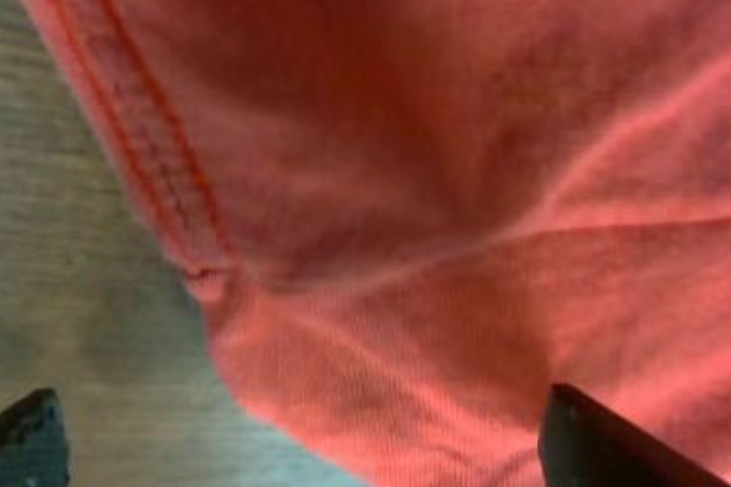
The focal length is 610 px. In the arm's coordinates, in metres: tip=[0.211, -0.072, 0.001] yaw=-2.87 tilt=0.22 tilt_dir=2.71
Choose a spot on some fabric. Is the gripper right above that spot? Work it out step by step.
Fabric: at (491, 96)
Where the gripper would land: (295, 379)
Gap right in the image ≈ 0.028 m
Gap up in the image ≈ 0.047 m
Image right, in the arm's axes = (cos(yaw), sin(yaw)) = (cos(-2.87), sin(-2.87)) = (-0.963, -0.268)
Image up, in the arm's axes = (-sin(yaw), cos(yaw)) = (0.268, -0.963)
Move = gap right · image right + gap up · image up = 0.028 · (-0.963, -0.268) + 0.047 · (0.268, -0.963) = (-0.014, -0.053) m
Goal = tip + move = (0.211, -0.072) + (-0.014, -0.053) = (0.197, -0.125) m
Length of the move = √((-0.014)² + (-0.053)²) = 0.055 m
Lined up (within 0.02 m)? 0.055 ≥ 0.02, so no
